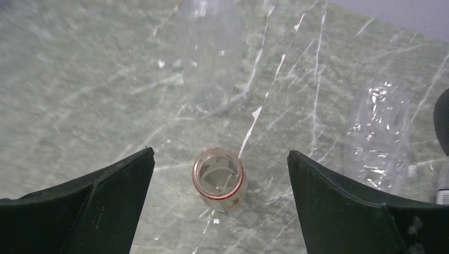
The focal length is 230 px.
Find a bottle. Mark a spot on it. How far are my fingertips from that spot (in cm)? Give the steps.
Where the fingertips would meet: pixel (219, 154), depth ≈ 14.9 cm
Bottle: pixel (378, 145), depth ≈ 33.7 cm
Ahead = object depth - fingertip depth = 33.7 - 14.9 = 18.8 cm
Right of the fingertips ≈ 22.7 cm
Down from the fingertips ≈ 1.1 cm
Distance = sqrt(ahead^2 + right^2 + down^2) = sqrt(18.8^2 + 22.7^2 + 1.1^2) = 29.5 cm
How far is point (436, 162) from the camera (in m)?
0.330
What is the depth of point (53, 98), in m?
0.351
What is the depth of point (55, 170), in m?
0.310
